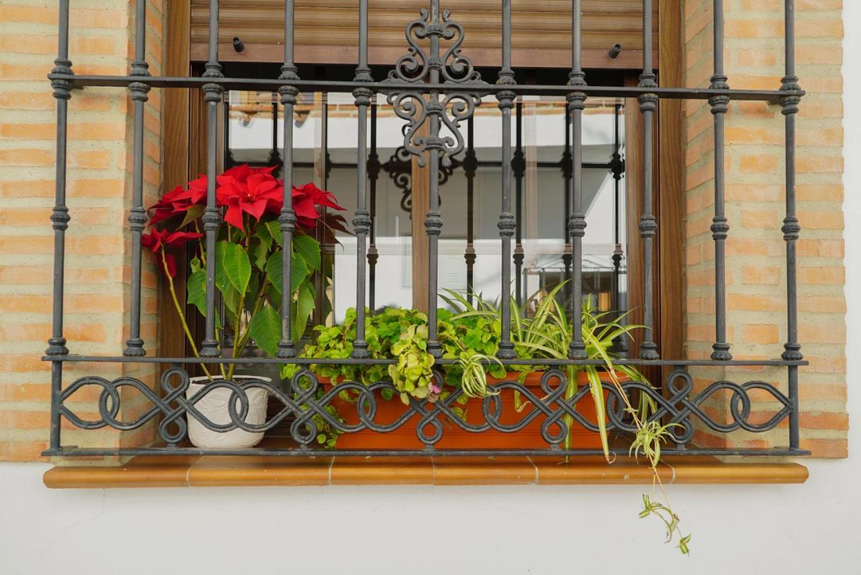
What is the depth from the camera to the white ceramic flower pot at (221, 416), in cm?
143.7
